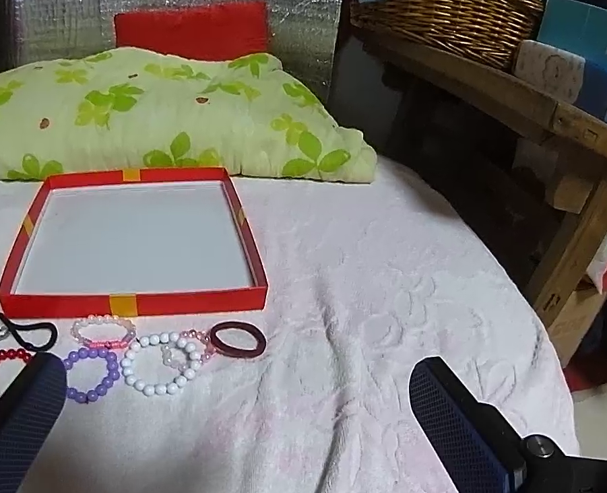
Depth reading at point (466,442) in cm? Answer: Estimated at 8.2 centimeters.
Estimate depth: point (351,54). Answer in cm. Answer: 110.8 centimeters or so.
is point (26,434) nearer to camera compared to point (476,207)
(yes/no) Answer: Yes
